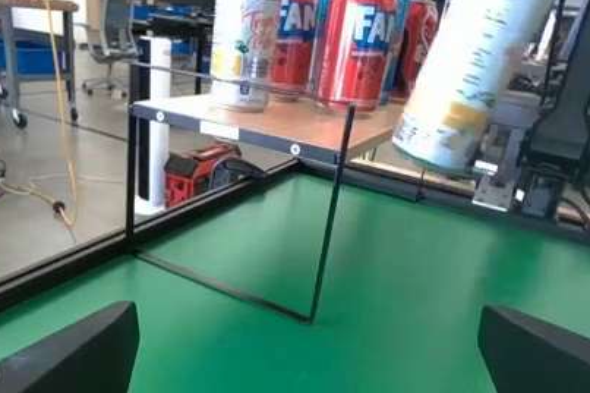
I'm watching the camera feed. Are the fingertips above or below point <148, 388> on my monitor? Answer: above
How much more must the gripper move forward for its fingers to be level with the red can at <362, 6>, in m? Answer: 0.376
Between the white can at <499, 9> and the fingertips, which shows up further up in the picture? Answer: the white can at <499, 9>
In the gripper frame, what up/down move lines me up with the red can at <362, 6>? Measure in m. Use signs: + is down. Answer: -0.109
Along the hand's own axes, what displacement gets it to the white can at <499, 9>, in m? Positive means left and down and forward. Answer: -0.130, -0.090, 0.221
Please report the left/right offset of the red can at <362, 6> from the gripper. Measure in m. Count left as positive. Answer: -0.074
